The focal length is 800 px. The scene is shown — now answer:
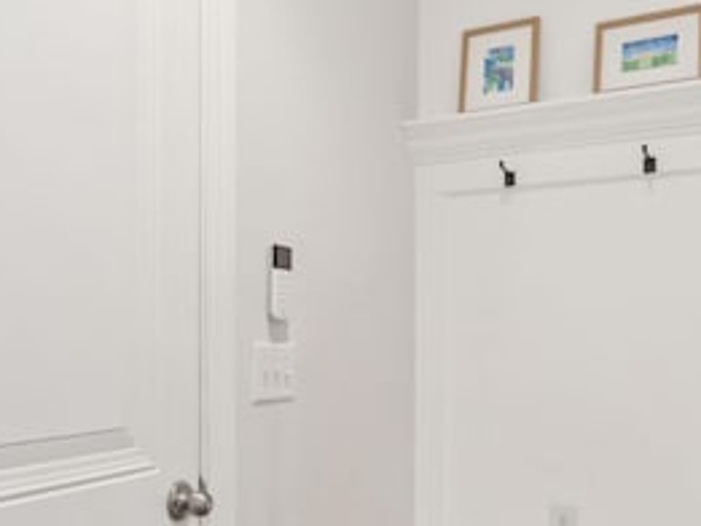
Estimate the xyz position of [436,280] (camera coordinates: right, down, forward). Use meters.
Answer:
(0.25, 0.06, 2.37)

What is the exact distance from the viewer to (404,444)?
2.29 meters

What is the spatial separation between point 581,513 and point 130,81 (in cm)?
160

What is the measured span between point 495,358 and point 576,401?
251mm

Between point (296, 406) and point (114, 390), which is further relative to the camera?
point (296, 406)

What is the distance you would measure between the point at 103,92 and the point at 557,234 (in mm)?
1367

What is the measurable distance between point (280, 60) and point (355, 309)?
63cm

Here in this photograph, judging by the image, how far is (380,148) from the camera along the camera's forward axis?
2202mm

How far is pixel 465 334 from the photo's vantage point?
2335mm

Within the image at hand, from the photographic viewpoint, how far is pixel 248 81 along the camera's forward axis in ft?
5.34

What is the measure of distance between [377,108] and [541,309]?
713mm

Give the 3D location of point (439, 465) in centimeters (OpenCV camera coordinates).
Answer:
(26, 60, 232)

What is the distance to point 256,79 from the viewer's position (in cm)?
165

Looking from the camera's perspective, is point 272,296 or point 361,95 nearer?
point 272,296

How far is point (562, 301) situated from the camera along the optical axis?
2.22 metres

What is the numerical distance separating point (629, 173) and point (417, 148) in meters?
0.59

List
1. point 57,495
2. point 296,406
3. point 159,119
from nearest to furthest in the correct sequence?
point 57,495, point 159,119, point 296,406

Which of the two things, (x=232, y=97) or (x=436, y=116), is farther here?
(x=436, y=116)

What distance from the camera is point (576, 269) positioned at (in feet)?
7.26

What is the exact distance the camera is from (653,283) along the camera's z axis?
212 cm

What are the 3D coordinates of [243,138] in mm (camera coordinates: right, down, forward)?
(-213, -240, 1597)

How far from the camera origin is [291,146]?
1.76 meters

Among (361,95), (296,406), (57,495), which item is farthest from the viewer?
(361,95)
